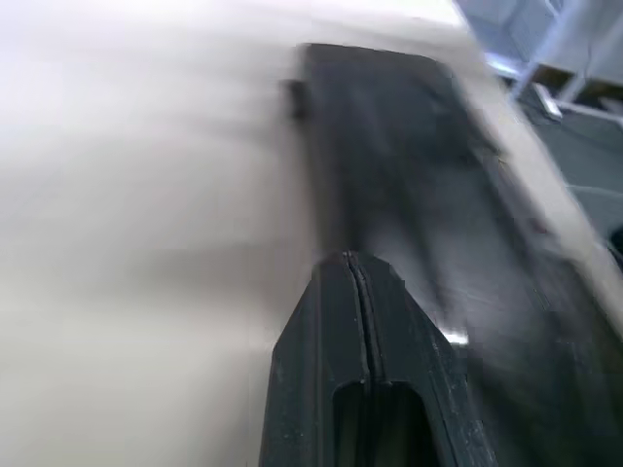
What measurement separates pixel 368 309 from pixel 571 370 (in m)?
0.070

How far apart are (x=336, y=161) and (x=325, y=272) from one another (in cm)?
6.3

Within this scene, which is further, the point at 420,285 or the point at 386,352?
the point at 420,285

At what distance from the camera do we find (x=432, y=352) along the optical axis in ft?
0.202

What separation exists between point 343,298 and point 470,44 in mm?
284

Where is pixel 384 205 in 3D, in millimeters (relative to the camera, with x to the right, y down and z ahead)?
(23, -9, 121)

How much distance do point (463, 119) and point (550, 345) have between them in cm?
11.4

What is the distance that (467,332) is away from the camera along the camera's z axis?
0.099 metres

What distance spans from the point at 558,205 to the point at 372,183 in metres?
0.115

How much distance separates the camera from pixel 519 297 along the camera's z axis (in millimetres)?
111

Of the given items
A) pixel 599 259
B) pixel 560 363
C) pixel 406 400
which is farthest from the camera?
pixel 599 259

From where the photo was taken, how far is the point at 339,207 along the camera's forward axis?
0.388 ft

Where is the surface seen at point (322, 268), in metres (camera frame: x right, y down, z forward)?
(0.002, 0.007, 0.084)

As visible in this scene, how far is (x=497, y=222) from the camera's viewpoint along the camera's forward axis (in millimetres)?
134

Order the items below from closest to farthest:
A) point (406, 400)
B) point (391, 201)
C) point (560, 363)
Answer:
point (406, 400)
point (560, 363)
point (391, 201)

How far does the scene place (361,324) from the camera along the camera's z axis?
6.5 cm

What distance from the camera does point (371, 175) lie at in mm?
130

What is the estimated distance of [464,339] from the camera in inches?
3.87

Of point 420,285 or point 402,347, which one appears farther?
point 420,285

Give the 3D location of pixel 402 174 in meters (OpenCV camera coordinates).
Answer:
(0.032, -0.021, 0.135)

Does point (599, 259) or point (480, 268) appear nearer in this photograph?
point (480, 268)

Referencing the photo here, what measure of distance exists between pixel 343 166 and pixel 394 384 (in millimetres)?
87

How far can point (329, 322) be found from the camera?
67mm
